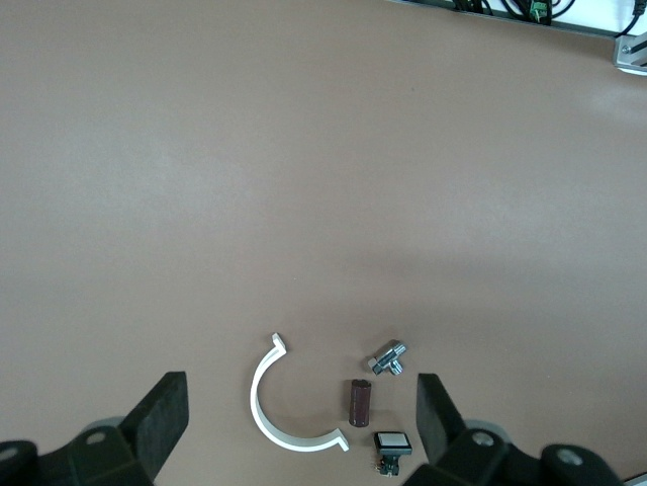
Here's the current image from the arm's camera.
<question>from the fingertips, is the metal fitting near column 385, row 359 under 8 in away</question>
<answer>No.</answer>
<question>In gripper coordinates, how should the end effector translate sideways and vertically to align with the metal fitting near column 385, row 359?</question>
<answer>3.7 in right and 5.3 in down.</answer>
